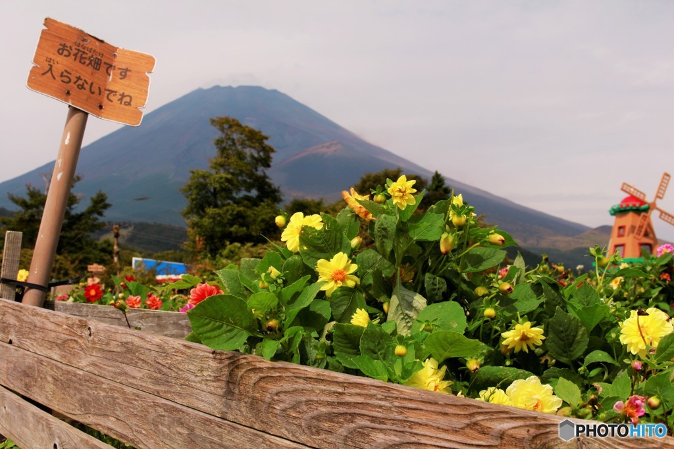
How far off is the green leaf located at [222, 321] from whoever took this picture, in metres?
1.02 metres
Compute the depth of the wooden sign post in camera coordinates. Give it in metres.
1.74 metres
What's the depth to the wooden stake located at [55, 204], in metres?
1.69 metres
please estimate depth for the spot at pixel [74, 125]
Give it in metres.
1.73 metres
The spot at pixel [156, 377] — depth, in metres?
1.11 metres
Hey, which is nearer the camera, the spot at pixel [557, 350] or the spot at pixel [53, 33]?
the spot at pixel [557, 350]
